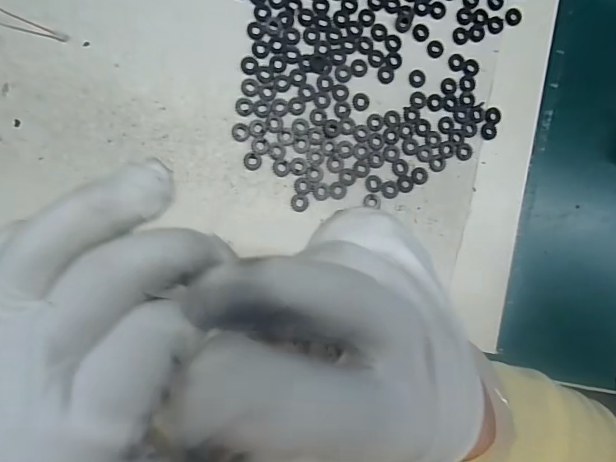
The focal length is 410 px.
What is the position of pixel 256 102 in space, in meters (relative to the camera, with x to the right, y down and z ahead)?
(-0.031, -0.075, 0.237)

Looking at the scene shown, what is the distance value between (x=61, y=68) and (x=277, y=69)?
119 millimetres

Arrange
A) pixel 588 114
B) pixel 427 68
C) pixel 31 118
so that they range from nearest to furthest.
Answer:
pixel 31 118 → pixel 427 68 → pixel 588 114

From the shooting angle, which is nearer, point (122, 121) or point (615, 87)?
point (122, 121)

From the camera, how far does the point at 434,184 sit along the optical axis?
0.843ft

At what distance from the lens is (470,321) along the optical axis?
0.262 meters

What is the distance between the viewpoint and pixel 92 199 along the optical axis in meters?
0.121

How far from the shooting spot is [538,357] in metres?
0.271

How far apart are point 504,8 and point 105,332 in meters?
0.291

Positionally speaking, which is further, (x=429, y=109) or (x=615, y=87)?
(x=615, y=87)

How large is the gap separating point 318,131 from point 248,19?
7.6 cm

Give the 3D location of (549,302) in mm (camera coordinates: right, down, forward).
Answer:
(157, 47, 275)

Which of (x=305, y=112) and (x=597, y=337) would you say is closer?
(x=305, y=112)

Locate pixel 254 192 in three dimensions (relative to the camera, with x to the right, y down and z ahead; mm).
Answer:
(-32, -23, 237)

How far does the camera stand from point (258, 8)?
23.7 cm

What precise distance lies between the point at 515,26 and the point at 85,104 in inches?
10.50

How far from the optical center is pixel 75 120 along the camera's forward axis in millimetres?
219

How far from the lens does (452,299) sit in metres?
0.259

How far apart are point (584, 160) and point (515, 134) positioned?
0.054 m

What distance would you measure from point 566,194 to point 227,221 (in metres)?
0.221

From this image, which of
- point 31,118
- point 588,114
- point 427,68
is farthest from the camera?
point 588,114

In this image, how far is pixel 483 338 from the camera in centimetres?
26.3

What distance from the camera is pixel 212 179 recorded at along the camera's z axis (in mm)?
232
